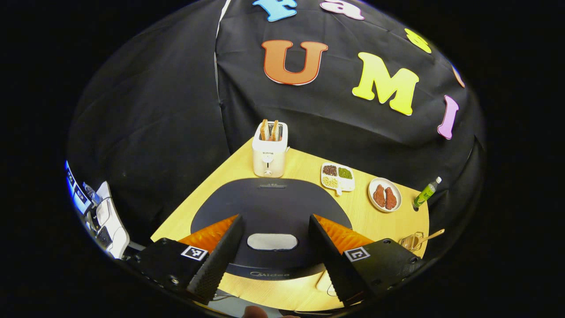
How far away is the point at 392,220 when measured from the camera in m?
0.373

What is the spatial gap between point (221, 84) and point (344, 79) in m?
0.655

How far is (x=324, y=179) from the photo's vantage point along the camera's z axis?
1.722 feet

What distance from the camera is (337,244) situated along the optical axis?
0.291ft

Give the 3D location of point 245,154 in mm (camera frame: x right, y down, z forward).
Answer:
(-162, -33, 616)

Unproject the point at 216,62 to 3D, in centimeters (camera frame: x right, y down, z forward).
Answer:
(-36.3, -62.5, 54.0)

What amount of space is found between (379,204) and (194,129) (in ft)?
3.297

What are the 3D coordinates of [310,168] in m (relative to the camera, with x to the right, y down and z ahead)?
(0.121, 0.033, 0.585)

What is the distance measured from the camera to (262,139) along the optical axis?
19.15 inches

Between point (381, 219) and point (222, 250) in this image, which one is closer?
point (222, 250)

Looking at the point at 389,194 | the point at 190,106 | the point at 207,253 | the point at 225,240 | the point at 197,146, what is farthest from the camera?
the point at 197,146

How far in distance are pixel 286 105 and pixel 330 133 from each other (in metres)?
0.272

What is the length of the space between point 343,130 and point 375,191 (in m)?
0.360

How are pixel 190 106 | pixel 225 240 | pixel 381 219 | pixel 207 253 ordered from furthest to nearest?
pixel 190 106 > pixel 381 219 > pixel 225 240 > pixel 207 253

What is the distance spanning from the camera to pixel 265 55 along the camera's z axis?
0.501 m

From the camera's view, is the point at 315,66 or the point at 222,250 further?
the point at 315,66

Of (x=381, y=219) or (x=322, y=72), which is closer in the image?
(x=381, y=219)

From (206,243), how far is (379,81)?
76.6 cm

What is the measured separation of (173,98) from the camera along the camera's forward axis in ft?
1.586

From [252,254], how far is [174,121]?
0.783 meters

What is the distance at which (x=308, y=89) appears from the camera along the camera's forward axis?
0.573 metres

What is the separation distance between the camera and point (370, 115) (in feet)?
1.769

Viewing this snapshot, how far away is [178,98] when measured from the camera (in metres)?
0.505
